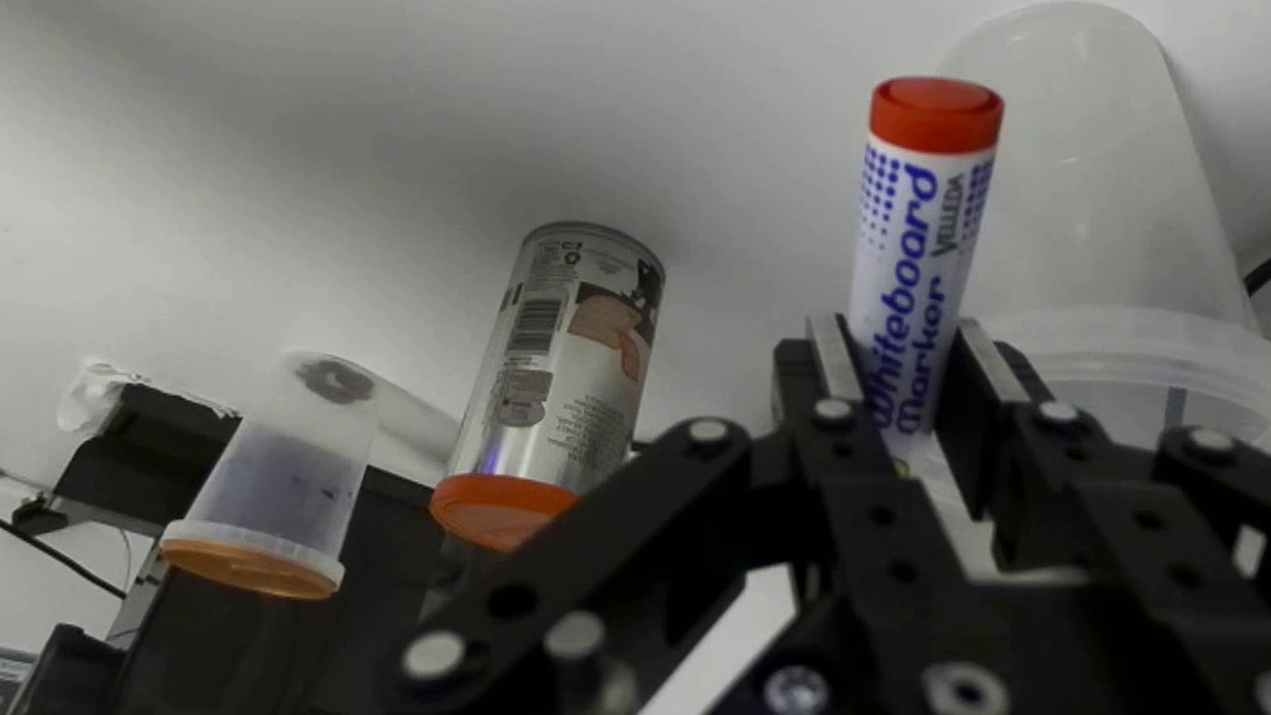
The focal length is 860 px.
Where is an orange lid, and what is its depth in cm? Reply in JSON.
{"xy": [936, 113], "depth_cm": 12.8}
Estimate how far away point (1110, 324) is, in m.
0.180
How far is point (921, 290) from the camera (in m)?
0.146
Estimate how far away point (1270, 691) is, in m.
0.070
